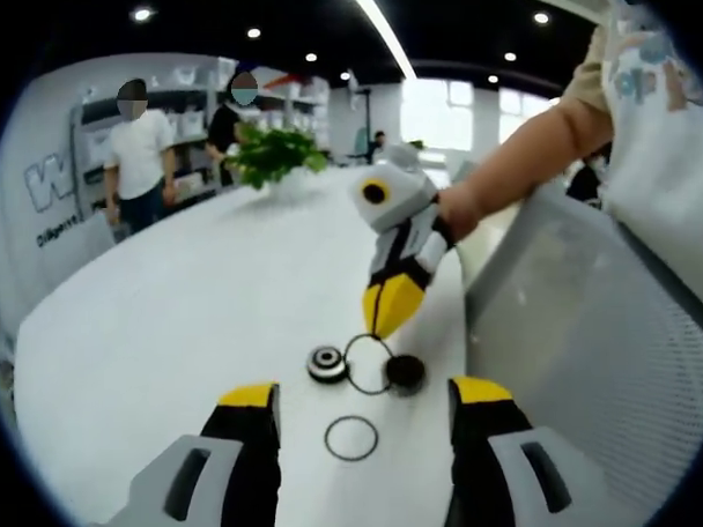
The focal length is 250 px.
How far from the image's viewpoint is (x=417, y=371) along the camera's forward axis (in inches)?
8.11

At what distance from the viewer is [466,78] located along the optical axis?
10.906 feet

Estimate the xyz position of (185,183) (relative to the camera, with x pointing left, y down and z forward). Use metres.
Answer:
(1.631, -0.797, 1.929)

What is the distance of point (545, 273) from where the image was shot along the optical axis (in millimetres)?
215

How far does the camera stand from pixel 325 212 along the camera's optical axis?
0.724 meters

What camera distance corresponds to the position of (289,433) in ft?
0.557

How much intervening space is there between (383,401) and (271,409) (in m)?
0.151

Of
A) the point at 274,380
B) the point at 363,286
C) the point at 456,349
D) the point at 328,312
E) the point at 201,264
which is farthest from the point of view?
the point at 201,264

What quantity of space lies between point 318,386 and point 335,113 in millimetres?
4915

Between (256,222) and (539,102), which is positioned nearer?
(256,222)

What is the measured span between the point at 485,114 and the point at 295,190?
14.872 ft

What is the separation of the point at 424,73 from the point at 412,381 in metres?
5.211

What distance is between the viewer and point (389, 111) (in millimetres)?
3994

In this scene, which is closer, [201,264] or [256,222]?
[201,264]

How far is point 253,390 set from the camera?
0.092 m

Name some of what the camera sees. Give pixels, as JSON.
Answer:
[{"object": "loose ring", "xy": [328, 439]}]

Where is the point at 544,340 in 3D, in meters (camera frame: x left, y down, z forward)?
(-0.194, 0.076, 0.184)

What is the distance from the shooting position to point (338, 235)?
0.555m
